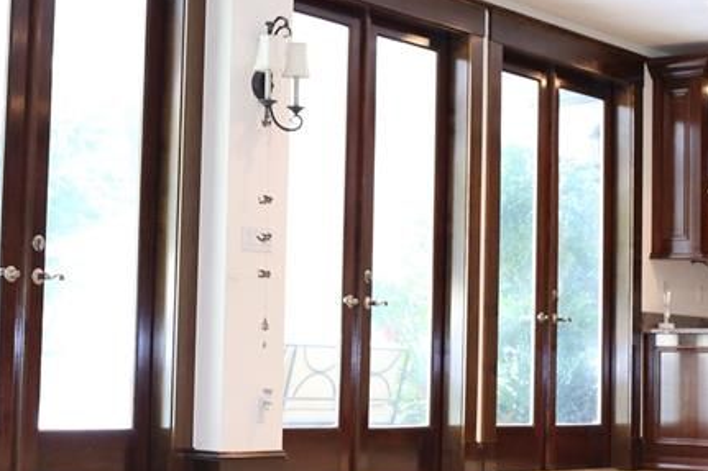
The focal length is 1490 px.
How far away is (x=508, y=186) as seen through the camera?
27.0 ft

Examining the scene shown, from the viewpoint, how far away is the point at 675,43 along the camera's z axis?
30.2ft

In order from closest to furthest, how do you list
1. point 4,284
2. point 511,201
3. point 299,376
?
point 4,284 → point 299,376 → point 511,201

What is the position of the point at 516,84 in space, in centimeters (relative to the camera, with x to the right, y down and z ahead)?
(89, -84, 840)

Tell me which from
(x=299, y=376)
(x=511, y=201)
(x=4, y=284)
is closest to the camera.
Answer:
(x=4, y=284)

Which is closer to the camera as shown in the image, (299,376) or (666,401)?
(299,376)

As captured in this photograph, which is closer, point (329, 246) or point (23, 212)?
point (23, 212)

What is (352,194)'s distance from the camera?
719 centimetres

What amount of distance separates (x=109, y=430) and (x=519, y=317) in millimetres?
2964

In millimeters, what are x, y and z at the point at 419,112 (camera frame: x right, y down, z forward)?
(332, -632, 7711)

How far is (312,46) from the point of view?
657cm

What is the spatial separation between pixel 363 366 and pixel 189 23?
78.0 inches

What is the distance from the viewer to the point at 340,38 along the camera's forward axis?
725cm

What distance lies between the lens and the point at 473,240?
7.75m

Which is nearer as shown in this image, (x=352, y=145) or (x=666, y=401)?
(x=352, y=145)

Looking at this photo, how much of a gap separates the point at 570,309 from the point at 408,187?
164cm

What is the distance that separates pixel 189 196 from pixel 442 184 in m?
1.96

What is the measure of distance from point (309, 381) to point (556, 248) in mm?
2076

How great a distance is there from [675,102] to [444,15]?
7.16 feet

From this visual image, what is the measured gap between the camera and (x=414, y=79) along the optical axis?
769 centimetres

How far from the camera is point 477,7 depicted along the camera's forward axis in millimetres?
7906

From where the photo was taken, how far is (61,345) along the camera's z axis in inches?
230

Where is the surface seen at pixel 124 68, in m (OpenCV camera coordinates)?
(-0.96, -0.70, 6.17)
